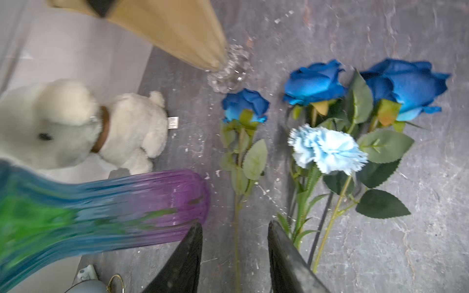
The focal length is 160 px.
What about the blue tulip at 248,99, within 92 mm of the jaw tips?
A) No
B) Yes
A
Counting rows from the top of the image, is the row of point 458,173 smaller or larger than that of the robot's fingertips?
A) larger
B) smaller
B
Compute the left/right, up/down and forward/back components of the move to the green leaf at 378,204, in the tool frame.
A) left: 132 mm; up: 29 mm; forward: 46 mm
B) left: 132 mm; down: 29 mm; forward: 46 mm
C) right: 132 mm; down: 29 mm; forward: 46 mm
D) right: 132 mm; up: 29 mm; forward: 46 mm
C
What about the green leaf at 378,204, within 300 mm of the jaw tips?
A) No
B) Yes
B
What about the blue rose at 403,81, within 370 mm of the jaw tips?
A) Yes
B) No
A
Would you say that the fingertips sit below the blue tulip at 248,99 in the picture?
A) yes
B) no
A
